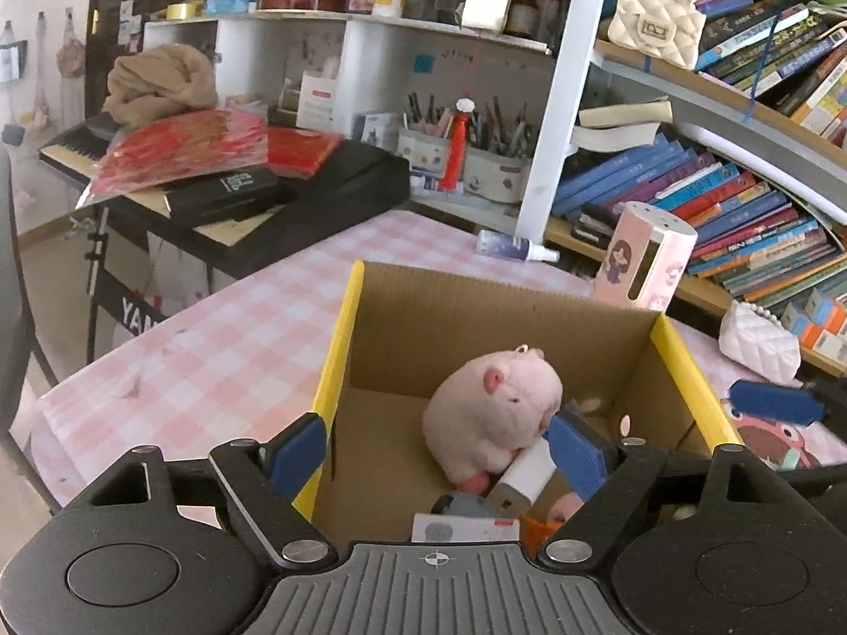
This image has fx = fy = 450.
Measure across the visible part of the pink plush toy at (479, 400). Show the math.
Real size ≈ 6.6 cm
Edge pixels: (452, 373), (527, 447)
Size in pixels = √((527 − 452)² + (447 − 373)²) = 105 px
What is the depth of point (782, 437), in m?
0.395
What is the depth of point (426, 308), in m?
0.315
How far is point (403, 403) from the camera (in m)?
0.354
